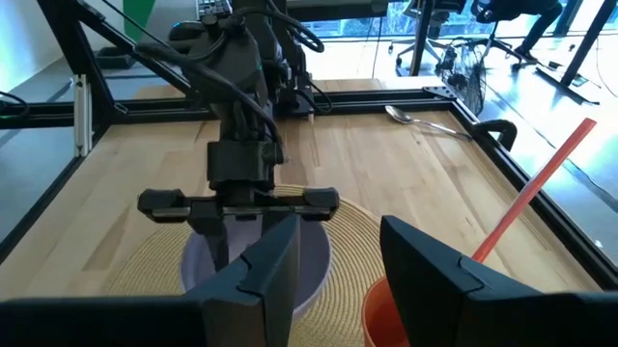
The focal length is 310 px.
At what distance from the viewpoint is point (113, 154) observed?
1.803 ft

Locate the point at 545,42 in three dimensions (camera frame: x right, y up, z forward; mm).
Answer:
(2500, 1426, 3377)

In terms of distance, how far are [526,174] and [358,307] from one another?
0.351 metres

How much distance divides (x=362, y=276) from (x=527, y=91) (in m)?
2.890

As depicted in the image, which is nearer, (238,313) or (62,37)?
(238,313)

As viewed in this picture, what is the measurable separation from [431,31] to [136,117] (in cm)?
296.0

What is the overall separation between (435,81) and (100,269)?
755 mm

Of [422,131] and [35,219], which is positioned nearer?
[35,219]

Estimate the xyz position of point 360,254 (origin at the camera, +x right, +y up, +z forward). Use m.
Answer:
(0.057, -0.101, 0.391)

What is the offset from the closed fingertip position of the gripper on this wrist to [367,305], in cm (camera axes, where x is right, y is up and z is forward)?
(2.8, -7.9, 12.3)

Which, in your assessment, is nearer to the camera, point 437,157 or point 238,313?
point 238,313

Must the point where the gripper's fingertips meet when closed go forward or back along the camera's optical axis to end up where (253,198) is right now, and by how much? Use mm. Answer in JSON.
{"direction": "forward", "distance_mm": 170}

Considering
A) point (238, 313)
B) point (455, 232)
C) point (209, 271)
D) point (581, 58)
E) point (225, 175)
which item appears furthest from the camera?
point (581, 58)

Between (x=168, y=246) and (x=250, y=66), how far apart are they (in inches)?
10.52

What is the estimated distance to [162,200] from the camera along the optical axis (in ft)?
0.919

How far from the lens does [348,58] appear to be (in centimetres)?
300.5

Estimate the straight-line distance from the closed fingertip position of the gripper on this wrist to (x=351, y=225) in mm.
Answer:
324

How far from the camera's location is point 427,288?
7.2cm

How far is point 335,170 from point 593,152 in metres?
2.180

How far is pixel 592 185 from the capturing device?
1.690 meters

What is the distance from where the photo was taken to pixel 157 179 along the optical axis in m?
0.499

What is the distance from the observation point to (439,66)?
2.613 metres

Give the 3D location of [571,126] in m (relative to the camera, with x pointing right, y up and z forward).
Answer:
(1.768, 0.325, 2.145)

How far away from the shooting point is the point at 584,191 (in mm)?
1650

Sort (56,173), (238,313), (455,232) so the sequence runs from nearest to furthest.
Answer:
(238,313), (455,232), (56,173)

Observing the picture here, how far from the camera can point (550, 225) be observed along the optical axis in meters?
0.427

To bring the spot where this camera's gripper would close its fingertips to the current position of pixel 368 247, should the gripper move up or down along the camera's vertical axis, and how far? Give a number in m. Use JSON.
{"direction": "down", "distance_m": 0.075}
